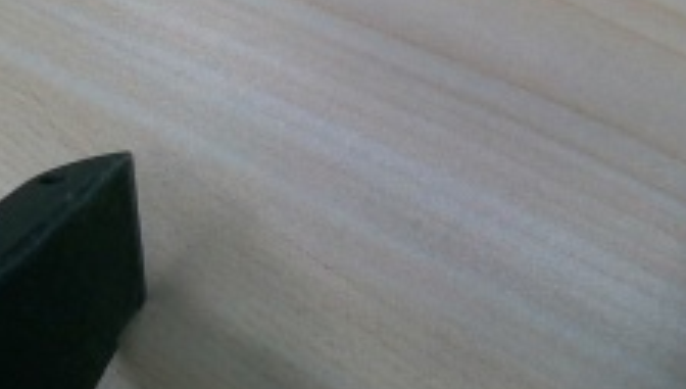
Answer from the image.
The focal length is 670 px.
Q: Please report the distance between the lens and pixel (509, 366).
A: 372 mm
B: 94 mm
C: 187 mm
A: B
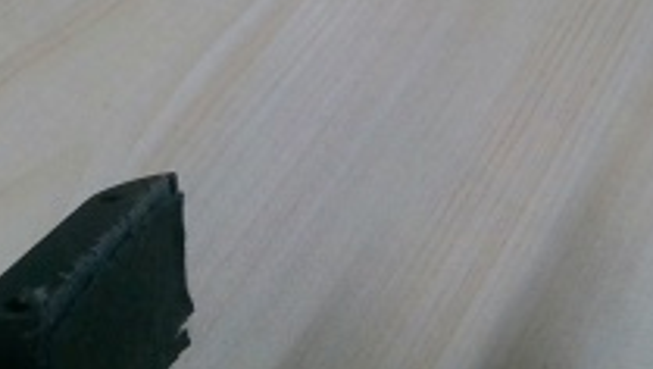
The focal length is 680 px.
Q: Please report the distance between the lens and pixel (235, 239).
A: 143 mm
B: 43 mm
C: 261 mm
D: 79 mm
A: A
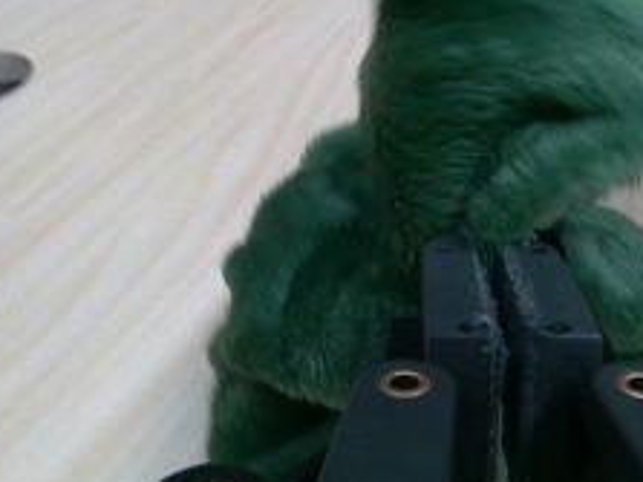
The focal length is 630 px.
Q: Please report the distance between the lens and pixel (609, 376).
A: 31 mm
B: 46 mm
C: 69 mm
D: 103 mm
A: C
